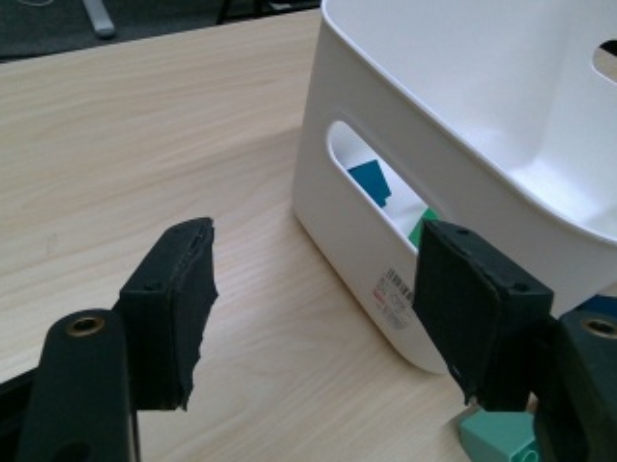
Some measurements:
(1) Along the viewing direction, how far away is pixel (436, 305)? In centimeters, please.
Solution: 9.5cm
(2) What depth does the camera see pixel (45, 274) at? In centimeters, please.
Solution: 24.6cm
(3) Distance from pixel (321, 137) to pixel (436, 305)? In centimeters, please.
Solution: 15.0cm
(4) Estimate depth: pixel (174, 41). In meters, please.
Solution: 0.422m
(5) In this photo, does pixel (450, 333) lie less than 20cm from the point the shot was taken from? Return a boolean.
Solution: true
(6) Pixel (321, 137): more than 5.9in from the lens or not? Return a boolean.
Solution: true
